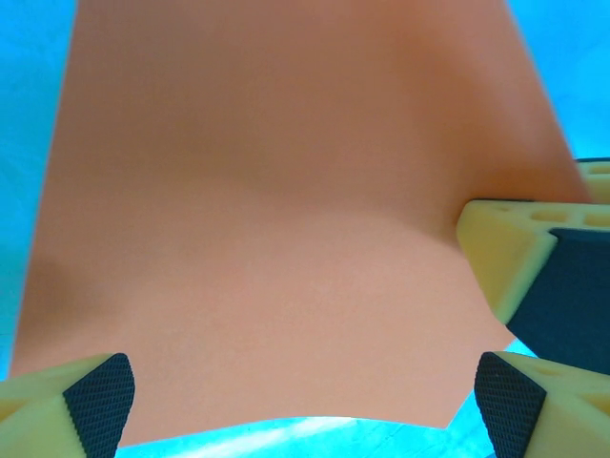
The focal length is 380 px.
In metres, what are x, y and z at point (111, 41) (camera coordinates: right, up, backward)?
(-0.048, 0.048, -0.094)

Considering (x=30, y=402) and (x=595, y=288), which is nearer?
(x=30, y=402)

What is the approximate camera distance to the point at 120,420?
88 millimetres

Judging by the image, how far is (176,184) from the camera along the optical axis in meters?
0.111

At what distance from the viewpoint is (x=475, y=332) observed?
17.4cm

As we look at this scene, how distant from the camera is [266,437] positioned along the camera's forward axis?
0.160 metres

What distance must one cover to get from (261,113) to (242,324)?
0.074 m

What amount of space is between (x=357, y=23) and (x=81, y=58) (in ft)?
0.254

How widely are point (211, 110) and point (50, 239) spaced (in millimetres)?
56

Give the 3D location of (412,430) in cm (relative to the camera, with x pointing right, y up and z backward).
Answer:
(6.9, -12.3, -22.8)

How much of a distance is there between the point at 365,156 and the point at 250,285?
0.061 meters

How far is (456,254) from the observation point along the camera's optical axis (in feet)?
0.497

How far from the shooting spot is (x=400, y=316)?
0.160 metres

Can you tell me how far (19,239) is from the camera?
9.4 cm

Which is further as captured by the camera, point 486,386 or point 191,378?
point 191,378

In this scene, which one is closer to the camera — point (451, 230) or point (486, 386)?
point (486, 386)

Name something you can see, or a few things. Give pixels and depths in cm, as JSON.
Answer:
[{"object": "paper", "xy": [286, 191], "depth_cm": 12.6}]

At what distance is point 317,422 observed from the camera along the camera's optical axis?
0.577ft
